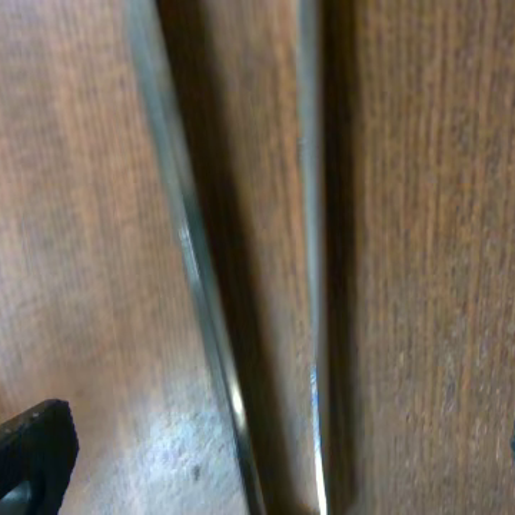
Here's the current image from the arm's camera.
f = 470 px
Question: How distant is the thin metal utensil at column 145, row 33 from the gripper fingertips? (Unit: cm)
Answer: 8.6 cm.

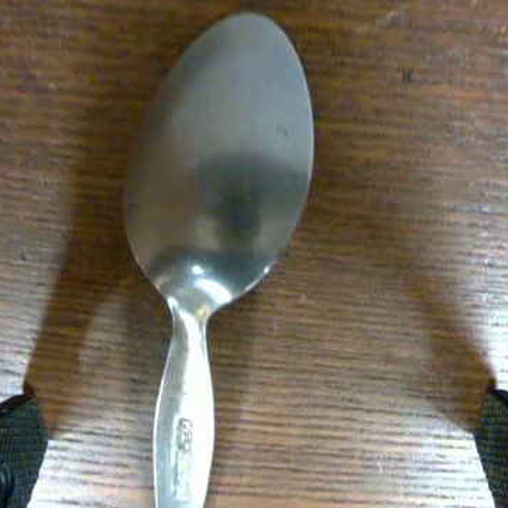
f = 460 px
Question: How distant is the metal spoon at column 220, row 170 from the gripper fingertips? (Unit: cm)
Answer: 5.3 cm.

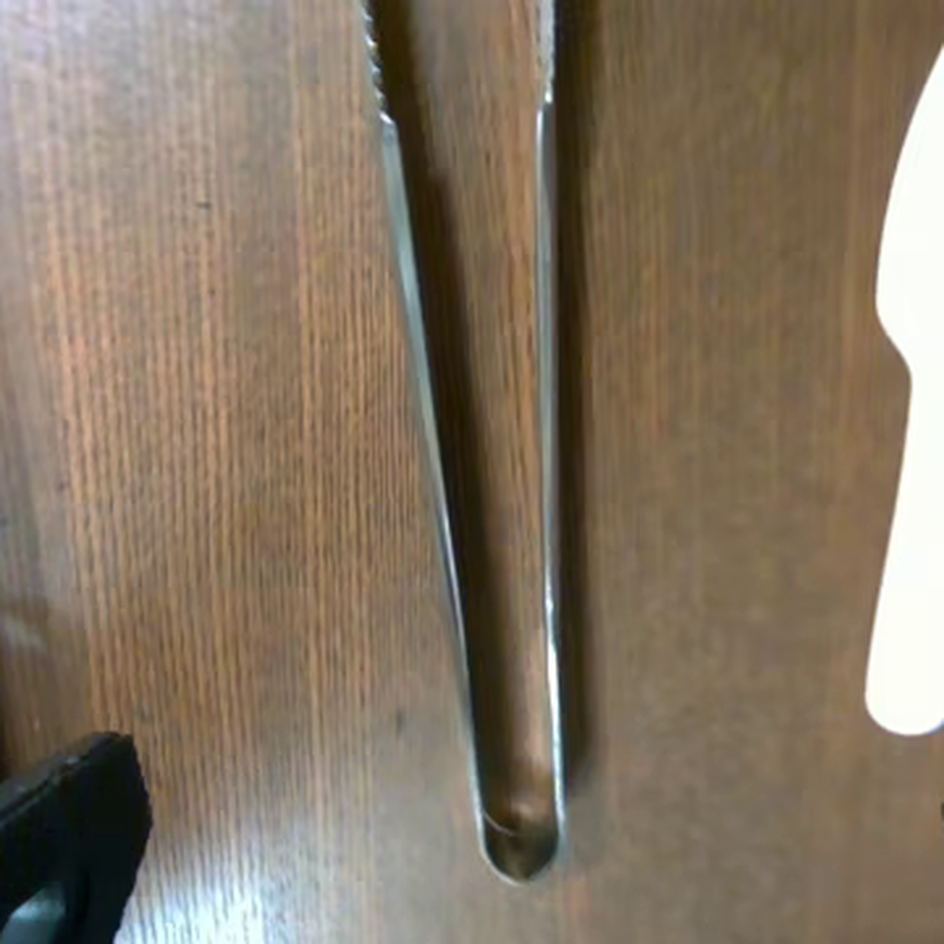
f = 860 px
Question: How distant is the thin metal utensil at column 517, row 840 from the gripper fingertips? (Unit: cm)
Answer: 14.6 cm.

